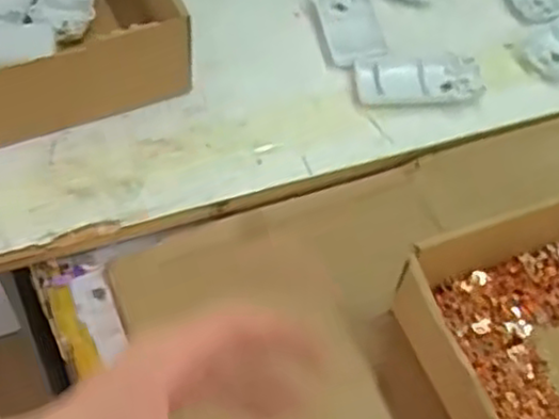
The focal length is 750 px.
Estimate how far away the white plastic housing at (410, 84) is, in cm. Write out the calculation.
Opposite edges: (353, 83), (483, 80)
Actual size: about 10.1 cm
Apparent size = sqrt((483 - 353)^2 + (83 - 80)^2) = 130 px
Distance from the camera = focal length * actual size / apparent size = 750 * 10.1 / 130 = 58.3 cm
